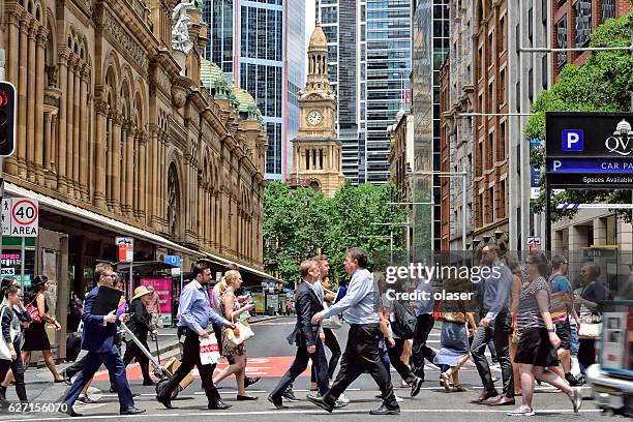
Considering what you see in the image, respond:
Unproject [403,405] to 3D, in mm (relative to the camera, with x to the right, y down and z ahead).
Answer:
(1174, 2619, 15898)

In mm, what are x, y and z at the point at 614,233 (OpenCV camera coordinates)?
(10014, 746, 39719)

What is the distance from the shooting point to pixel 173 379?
15688 millimetres

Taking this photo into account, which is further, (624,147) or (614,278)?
(624,147)

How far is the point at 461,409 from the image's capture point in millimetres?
15414

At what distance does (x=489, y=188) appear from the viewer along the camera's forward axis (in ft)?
209

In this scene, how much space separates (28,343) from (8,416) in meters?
4.62

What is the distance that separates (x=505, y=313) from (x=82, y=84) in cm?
2662

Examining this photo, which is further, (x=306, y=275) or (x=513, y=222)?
(x=513, y=222)

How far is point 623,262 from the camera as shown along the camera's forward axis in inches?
896

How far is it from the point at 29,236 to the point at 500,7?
146ft

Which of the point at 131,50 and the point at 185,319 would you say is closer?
the point at 185,319

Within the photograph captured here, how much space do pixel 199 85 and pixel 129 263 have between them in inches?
1493

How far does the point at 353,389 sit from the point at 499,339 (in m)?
3.11

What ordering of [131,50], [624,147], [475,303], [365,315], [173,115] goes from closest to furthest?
[365,315]
[475,303]
[624,147]
[131,50]
[173,115]

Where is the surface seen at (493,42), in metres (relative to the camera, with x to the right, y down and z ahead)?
(9.29, -8.80, 61.97)

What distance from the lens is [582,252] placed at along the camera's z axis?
69.2 ft

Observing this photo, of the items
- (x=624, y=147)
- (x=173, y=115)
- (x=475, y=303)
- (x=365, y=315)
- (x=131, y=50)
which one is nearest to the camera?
(x=365, y=315)

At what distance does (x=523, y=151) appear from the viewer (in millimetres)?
50688

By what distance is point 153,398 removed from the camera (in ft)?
57.9

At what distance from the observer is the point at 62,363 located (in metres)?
24.9

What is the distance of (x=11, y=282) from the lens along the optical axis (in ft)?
52.8

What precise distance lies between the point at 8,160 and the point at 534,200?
1570 cm
